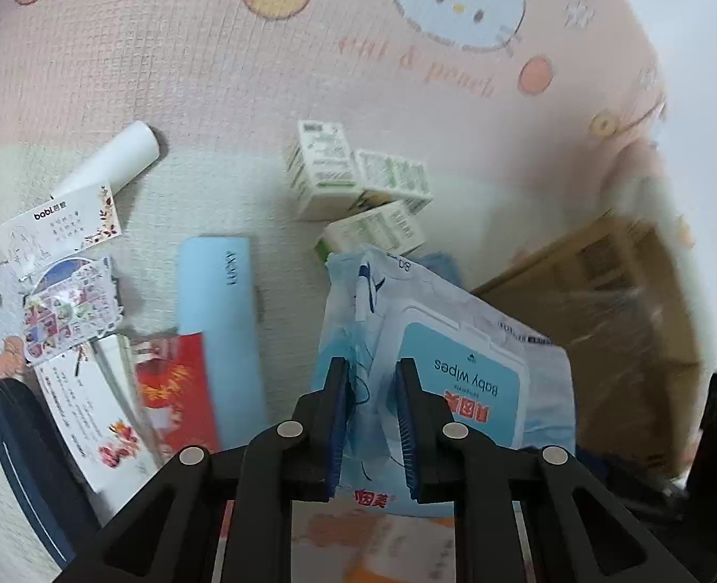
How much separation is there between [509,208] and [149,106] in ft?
1.658

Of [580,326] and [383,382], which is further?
[580,326]

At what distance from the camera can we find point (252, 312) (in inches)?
8.96

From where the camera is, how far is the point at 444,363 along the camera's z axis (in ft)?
0.447

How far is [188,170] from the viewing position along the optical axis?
0.890ft

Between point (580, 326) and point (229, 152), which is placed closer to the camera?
point (580, 326)

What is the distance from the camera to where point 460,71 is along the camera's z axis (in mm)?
307

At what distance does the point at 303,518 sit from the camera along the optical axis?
207 mm

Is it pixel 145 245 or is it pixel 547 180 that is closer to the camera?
pixel 145 245

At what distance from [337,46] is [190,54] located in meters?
0.144

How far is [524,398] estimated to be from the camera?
146 millimetres

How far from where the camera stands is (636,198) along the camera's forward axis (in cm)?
39.4

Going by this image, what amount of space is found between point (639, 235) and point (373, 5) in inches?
17.27

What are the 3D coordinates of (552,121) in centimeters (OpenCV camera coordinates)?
(29.9, -26.7, 39.6)

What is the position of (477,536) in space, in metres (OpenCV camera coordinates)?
(0.022, 0.047, 0.047)

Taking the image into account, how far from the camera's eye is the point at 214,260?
0.745ft

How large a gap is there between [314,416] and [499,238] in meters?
0.409

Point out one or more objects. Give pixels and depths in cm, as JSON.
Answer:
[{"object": "brown cardboard box", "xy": [614, 313], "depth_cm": 20.1}]
